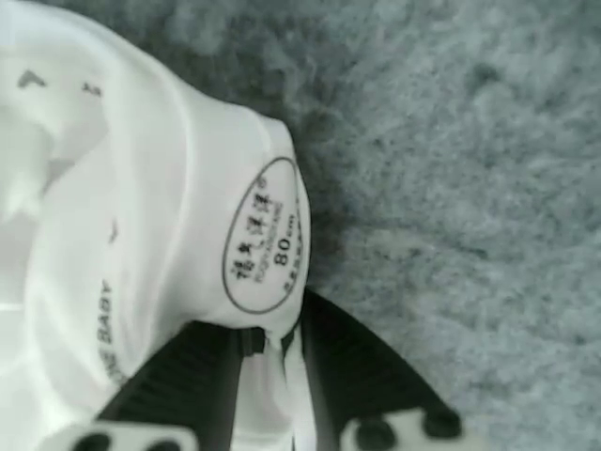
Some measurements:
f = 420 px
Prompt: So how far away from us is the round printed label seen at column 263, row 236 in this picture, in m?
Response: 0.095m

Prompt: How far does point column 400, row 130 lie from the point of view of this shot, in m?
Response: 0.091m

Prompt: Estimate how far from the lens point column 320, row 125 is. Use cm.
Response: 9.0cm

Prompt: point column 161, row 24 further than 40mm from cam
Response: yes

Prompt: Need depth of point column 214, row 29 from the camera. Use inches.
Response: 3.2in

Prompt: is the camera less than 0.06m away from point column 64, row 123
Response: no

